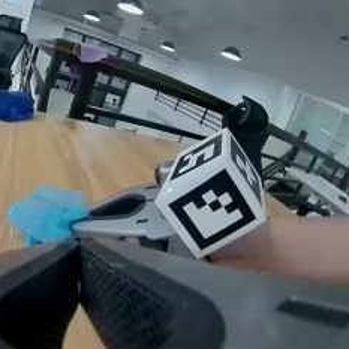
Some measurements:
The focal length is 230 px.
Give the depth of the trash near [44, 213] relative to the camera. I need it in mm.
233
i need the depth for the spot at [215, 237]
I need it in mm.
196
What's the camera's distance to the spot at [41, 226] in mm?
228
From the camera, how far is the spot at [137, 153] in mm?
751
